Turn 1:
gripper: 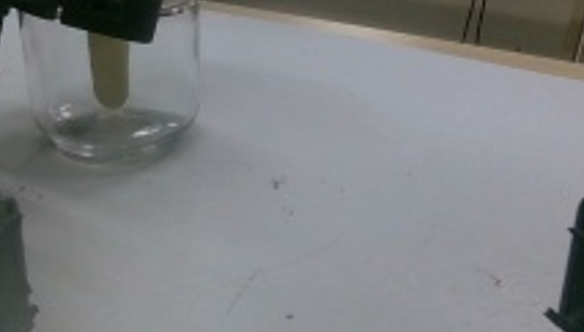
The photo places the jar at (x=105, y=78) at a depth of 258 millimetres.
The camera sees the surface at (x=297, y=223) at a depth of 247 millimetres.
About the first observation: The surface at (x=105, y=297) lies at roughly 203 millimetres from the camera.
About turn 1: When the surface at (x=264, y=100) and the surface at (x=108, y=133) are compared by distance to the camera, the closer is the surface at (x=108, y=133).
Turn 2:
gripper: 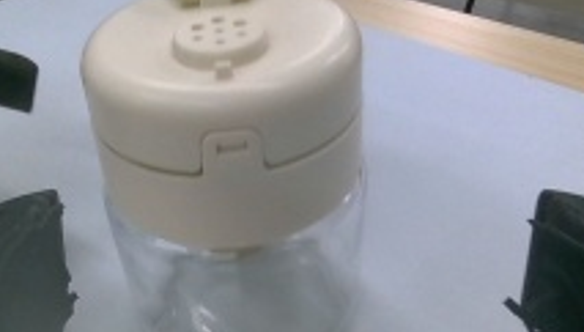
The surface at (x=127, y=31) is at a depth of 162 millimetres.
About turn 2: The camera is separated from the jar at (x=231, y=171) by 145 millimetres.
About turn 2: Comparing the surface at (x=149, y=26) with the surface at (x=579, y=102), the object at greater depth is the surface at (x=579, y=102).
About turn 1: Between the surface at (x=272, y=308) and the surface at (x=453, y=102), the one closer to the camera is the surface at (x=272, y=308).
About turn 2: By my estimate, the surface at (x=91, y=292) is 237 millimetres from the camera.
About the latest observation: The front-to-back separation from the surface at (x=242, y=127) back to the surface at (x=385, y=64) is 236 millimetres.
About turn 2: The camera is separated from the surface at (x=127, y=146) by 147 millimetres.
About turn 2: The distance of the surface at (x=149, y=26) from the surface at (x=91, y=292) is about 123 millimetres.
